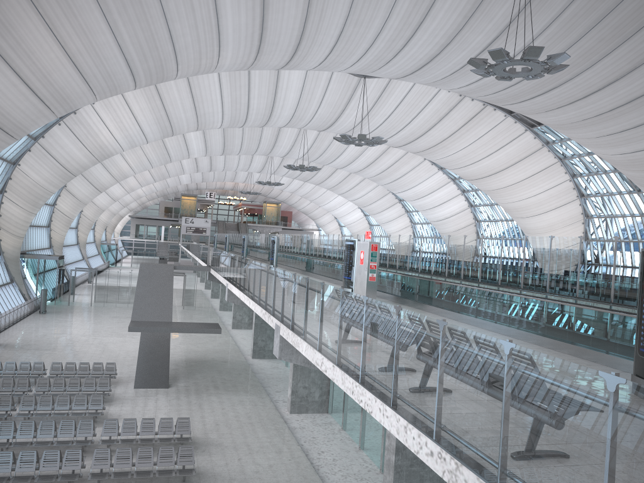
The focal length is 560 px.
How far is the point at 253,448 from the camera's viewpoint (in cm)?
1774

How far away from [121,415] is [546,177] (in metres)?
41.9

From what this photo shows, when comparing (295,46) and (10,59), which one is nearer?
(10,59)

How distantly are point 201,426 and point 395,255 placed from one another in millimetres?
9460

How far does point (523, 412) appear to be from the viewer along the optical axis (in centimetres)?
372

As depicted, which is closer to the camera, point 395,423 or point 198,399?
point 395,423

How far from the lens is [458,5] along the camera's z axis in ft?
85.0

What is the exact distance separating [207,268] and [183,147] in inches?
1356

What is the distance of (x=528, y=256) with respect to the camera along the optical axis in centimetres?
1371

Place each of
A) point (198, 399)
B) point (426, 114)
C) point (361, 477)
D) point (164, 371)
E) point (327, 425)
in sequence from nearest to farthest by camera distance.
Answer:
point (361, 477) → point (327, 425) → point (198, 399) → point (164, 371) → point (426, 114)

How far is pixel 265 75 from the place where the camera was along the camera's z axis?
40.4m

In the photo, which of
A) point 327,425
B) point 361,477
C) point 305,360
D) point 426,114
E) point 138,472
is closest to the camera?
point 305,360

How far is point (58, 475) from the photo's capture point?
46.2 feet

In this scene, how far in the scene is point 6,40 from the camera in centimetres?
2134

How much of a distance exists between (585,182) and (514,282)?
38813 mm

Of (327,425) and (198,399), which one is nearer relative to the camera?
(327,425)

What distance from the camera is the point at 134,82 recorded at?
27386mm

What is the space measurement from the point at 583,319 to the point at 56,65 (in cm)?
2254

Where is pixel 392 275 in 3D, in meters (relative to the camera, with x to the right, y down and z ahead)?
(2.26, 1.10, 17.95)

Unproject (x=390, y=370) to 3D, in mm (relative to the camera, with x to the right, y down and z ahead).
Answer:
(720, 1358, 5889)

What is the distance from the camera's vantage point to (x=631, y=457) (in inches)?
113

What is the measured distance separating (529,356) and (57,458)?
14488 millimetres

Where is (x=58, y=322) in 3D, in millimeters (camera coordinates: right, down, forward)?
(-18030, 5566, 38116)
